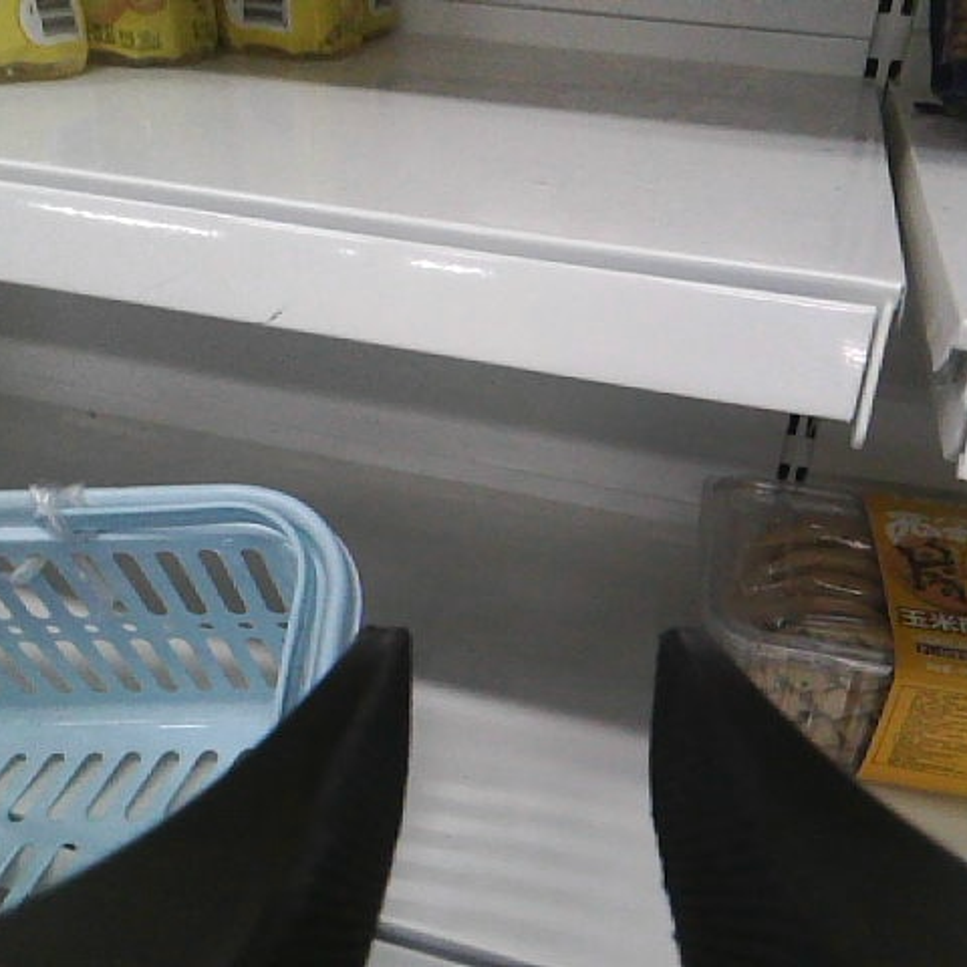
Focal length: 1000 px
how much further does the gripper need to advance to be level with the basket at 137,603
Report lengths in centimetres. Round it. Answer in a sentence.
Looking down the gripper's axis, the fingertips are behind the basket at 137,603 by 27 cm.
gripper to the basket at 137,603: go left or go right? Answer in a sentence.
From the hand's current position, the basket at 137,603 is to the left.
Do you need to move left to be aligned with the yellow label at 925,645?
no
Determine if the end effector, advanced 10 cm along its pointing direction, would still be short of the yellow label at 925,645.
yes
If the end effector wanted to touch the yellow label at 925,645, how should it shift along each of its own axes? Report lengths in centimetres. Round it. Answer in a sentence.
In the end effector's own frame, reaching the yellow label at 925,645 takes a move of 17 cm right, 17 cm down and 28 cm forward.
